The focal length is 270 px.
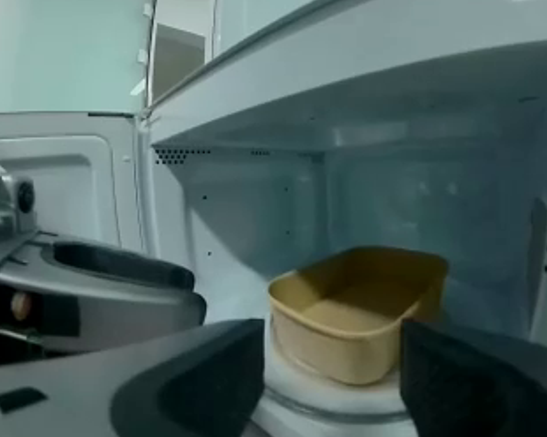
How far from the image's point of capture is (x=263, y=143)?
11.72 inches

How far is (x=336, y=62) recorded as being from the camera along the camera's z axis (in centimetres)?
8.1

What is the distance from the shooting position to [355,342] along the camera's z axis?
0.491ft

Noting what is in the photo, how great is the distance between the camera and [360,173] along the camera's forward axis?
381mm

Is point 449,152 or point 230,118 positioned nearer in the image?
point 230,118

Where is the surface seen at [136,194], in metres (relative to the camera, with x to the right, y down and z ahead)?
(-0.128, -0.020, 0.242)

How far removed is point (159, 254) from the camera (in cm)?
25.5

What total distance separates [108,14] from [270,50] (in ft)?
6.44

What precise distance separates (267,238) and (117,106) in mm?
1567

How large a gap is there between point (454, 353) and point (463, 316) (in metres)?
0.22

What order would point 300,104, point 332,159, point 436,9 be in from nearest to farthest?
point 436,9 < point 300,104 < point 332,159

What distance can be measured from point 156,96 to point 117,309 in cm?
176.6

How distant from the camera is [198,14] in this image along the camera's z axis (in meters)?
1.39

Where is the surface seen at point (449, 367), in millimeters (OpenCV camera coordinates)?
(46, 42, 58)

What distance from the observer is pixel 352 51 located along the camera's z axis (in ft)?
0.25

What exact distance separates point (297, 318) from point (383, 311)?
0.340ft

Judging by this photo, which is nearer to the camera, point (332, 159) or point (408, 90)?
point (408, 90)

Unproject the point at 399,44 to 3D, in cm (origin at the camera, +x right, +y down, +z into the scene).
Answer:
(3.6, -5.2, 6.3)

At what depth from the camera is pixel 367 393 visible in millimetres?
151

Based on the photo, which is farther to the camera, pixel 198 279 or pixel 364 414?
pixel 198 279

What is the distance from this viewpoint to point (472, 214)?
0.27m

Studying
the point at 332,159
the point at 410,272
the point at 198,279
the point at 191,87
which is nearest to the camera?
the point at 191,87
